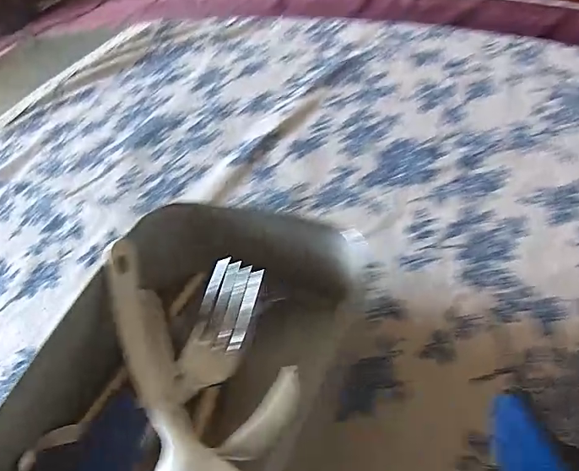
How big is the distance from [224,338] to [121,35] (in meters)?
0.626

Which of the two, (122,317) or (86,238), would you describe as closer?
(122,317)

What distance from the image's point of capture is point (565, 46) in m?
0.498

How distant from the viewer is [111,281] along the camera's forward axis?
245 mm

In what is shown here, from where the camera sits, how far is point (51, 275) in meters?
0.329

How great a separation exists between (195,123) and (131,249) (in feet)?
0.743

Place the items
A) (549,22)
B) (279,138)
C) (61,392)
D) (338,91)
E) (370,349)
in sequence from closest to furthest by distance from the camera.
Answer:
1. (61,392)
2. (370,349)
3. (279,138)
4. (338,91)
5. (549,22)

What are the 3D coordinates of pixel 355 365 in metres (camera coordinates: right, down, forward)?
(0.032, 0.062, 0.245)

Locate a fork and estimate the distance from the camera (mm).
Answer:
(236, 309), 232 mm

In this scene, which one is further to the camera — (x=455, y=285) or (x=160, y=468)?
(x=455, y=285)

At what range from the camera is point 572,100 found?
406mm

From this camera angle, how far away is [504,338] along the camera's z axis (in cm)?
24.2

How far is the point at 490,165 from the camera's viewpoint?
34.8 cm

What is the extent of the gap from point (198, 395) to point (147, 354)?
0.108 ft

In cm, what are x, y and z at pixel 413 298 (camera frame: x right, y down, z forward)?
(6.6, 3.3, 27.1)

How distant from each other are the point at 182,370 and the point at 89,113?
14.93 inches

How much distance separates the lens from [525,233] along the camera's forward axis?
29.4cm

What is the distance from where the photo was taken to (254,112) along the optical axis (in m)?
0.450
